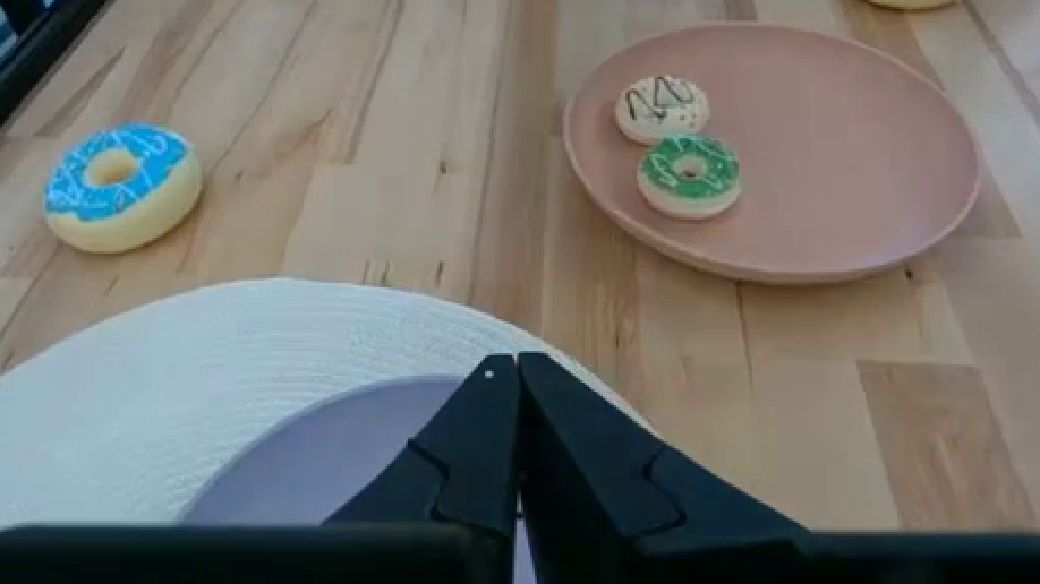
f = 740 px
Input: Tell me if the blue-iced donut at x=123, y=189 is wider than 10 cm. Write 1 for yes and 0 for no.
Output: 0
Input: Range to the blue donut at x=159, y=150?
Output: 39.5 cm
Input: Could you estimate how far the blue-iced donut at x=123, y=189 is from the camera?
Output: 37.6 cm
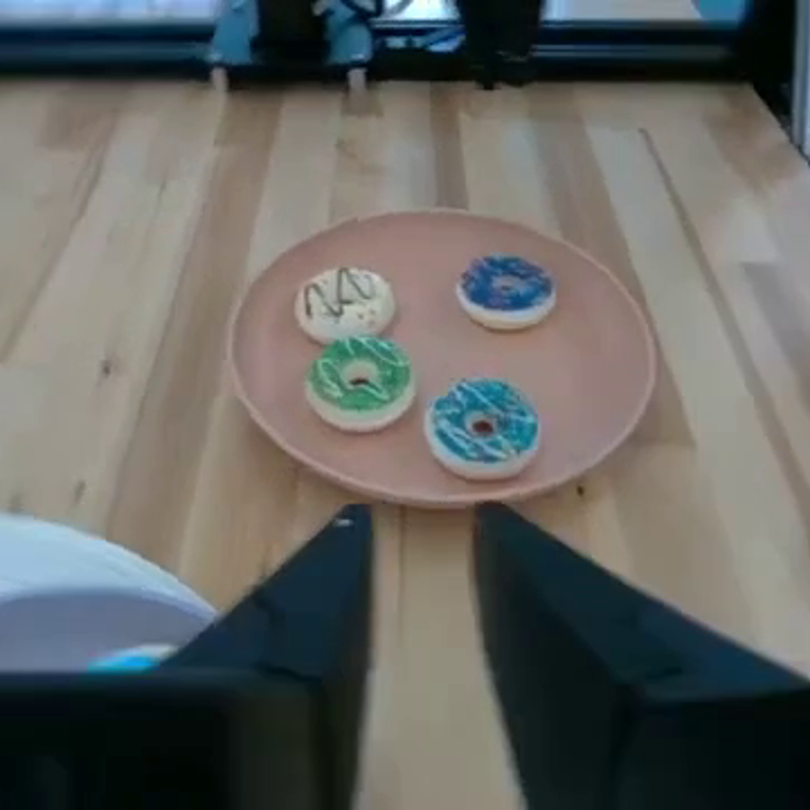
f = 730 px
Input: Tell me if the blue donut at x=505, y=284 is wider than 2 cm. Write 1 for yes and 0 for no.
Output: 1
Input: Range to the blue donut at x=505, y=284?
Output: 37.2 cm
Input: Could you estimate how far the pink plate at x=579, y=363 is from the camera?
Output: 34.9 cm
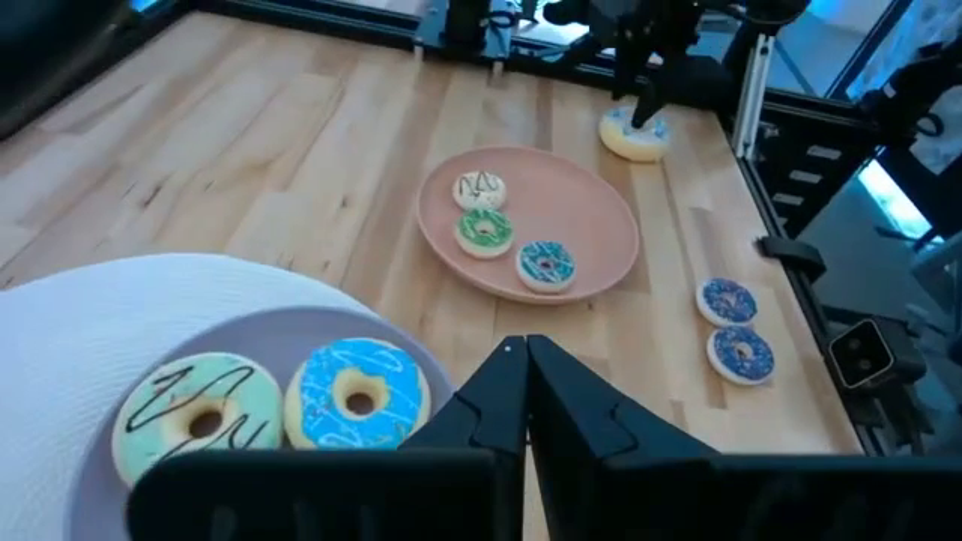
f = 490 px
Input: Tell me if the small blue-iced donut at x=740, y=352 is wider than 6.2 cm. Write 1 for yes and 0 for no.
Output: 0
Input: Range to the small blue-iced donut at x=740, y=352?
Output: 37.3 cm
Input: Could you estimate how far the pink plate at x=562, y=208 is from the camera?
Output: 46.7 cm
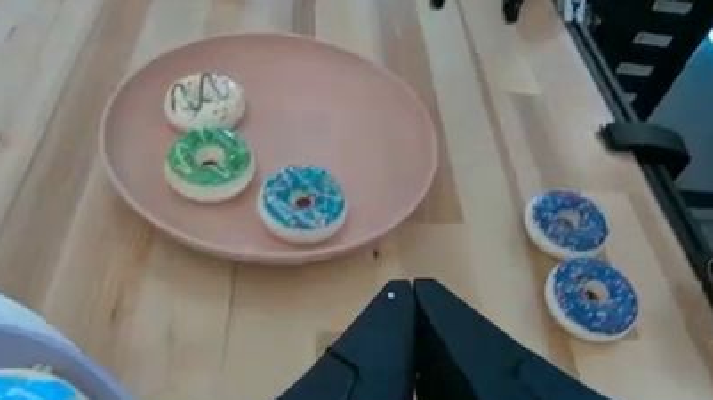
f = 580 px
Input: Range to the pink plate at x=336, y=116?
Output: 38.6 cm
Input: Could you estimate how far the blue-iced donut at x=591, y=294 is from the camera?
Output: 31.2 cm
